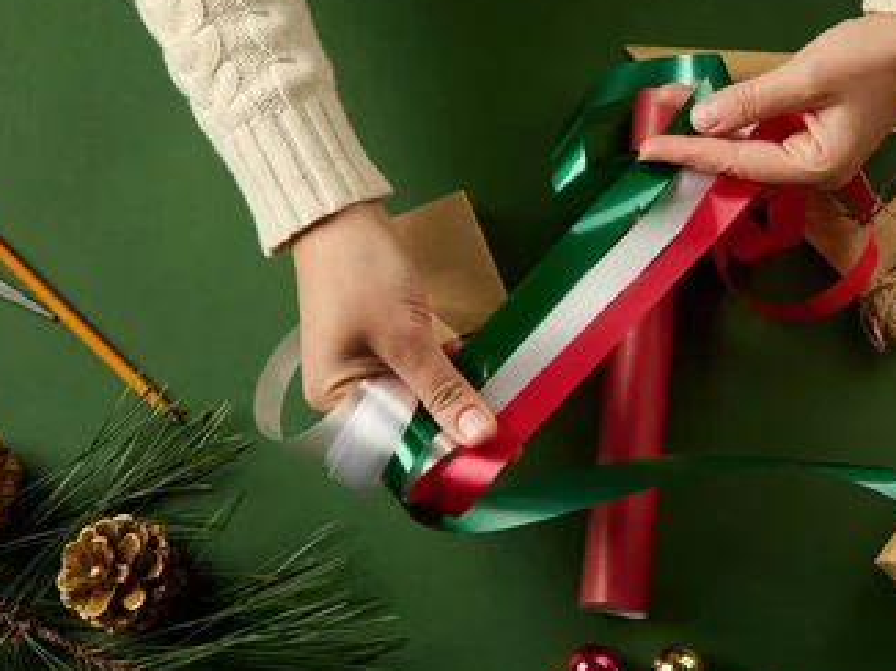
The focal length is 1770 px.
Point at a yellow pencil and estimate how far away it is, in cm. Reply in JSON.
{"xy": [53, 303], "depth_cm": 91.7}
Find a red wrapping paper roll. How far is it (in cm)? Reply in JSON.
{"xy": [633, 433], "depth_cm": 92.3}
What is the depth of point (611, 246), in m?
0.867
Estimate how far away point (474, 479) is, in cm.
83.4
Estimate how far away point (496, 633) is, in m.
0.928
